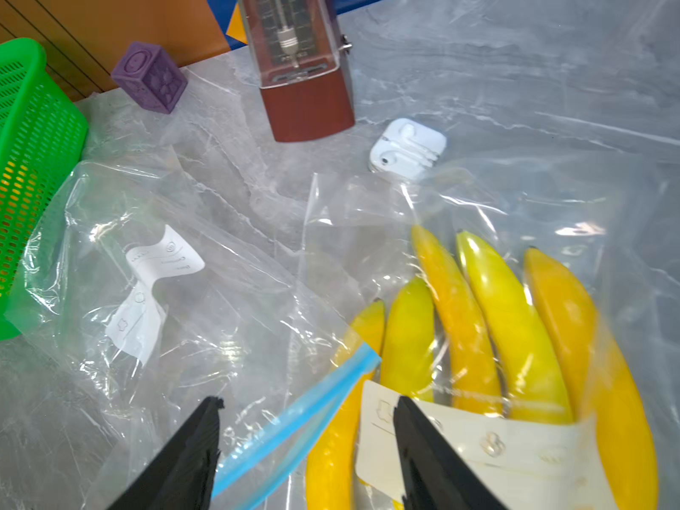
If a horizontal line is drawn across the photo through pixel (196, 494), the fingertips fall above it.
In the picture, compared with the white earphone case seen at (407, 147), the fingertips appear lower.
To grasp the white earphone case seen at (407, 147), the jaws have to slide right.
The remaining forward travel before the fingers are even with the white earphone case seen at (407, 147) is 9 inches.
